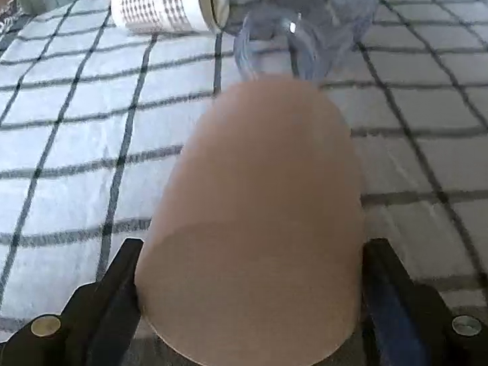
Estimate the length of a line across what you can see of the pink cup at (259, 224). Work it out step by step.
Real size ≈ 5.7 cm
Edge pixels: (154, 217), (364, 232)
Size in pixels = √((364 − 154)² + (232 − 217)²) = 211 px
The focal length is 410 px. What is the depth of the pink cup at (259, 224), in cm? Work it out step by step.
Distance from the camera = focal length × real size / size in pixels = 410 × 5.7 / 211 = 11.1 cm
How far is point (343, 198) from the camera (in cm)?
11.3
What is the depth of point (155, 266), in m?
0.096
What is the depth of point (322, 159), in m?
0.121
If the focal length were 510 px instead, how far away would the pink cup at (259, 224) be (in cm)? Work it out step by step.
Distance from the camera = focal length × real size / size in pixels = 510 × 5.7 / 211 = 13.8 cm
